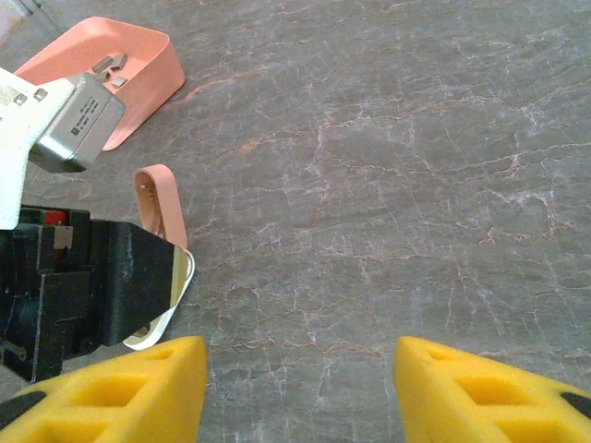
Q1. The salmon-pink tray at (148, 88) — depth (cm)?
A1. About 34.3 cm

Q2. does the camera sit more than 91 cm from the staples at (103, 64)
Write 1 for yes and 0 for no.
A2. 0

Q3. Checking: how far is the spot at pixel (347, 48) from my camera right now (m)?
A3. About 0.338 m

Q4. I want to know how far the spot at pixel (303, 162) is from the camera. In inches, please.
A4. About 10.9 in

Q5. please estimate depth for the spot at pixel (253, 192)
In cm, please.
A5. About 27.4 cm

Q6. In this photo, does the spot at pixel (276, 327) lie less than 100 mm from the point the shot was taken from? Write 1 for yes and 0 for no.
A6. 0

